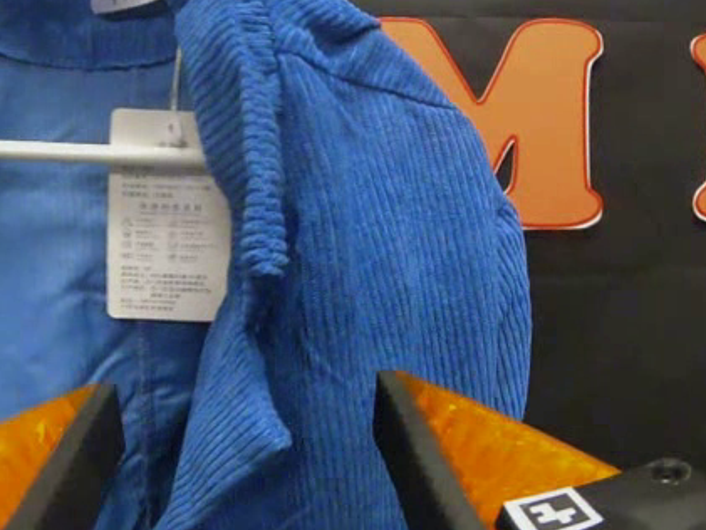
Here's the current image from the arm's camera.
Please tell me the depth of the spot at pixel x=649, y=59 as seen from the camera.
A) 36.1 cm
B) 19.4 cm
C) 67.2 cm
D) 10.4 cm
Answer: C
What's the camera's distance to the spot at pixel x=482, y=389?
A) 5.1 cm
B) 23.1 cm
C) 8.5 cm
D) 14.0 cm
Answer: B
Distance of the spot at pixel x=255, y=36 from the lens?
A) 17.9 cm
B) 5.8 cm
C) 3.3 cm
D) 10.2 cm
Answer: A
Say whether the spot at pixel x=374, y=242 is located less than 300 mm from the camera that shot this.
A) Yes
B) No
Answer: A
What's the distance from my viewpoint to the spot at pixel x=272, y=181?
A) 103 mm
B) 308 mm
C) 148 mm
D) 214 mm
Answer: C
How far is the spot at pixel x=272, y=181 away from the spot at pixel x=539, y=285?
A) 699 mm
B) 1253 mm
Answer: A
